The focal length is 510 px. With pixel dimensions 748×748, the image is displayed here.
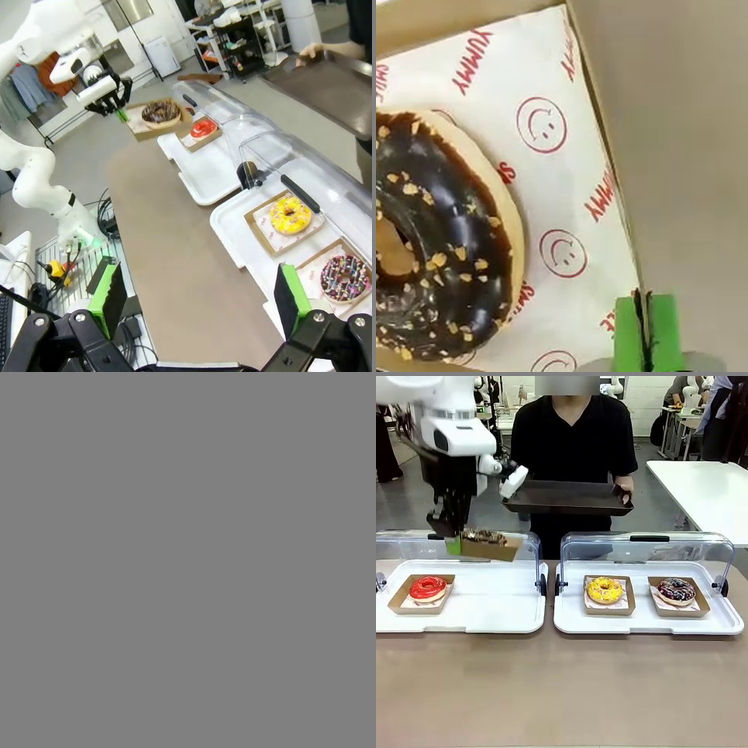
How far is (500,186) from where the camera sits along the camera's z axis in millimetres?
148

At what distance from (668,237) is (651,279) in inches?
2.02

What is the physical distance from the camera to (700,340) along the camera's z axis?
52.6cm

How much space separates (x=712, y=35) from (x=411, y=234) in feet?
1.029

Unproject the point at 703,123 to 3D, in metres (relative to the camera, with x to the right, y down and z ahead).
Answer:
(0.118, -0.053, 0.415)

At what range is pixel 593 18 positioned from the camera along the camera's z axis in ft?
1.253

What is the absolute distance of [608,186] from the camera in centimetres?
14.5

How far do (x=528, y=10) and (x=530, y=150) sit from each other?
0.040 m

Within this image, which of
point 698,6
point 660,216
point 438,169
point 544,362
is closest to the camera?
point 438,169

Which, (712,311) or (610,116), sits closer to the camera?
(610,116)

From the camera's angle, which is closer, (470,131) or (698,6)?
(470,131)

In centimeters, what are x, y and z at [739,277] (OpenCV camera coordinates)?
(17.7, 9.2, 48.4)

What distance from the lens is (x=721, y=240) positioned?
0.467 meters

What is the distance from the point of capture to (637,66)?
0.397m

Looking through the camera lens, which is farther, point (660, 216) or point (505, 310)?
point (660, 216)

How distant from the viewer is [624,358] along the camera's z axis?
11.9cm

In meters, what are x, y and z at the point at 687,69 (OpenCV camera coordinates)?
(0.100, -0.093, 0.395)

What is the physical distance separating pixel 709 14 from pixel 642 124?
0.106 meters

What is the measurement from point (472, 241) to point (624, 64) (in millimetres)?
287

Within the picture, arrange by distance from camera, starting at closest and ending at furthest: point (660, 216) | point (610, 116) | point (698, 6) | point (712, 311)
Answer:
1. point (698, 6)
2. point (610, 116)
3. point (660, 216)
4. point (712, 311)

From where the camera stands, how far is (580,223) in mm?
152

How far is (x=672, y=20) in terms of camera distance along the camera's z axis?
0.377 metres
